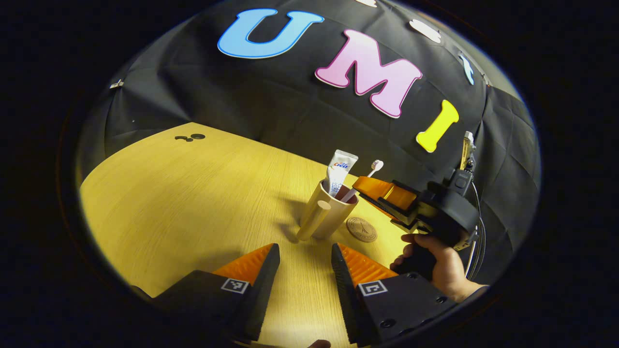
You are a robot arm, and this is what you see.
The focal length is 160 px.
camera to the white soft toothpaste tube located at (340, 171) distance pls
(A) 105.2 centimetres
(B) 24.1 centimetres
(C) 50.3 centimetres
B
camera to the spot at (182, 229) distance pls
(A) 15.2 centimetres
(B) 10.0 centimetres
A
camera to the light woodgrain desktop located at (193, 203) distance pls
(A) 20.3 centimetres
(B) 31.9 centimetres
A
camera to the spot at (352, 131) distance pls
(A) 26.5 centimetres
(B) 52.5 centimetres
B
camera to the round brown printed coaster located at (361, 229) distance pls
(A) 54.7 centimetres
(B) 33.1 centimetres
B
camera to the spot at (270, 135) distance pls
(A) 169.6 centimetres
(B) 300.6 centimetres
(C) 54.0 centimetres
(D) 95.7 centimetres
C
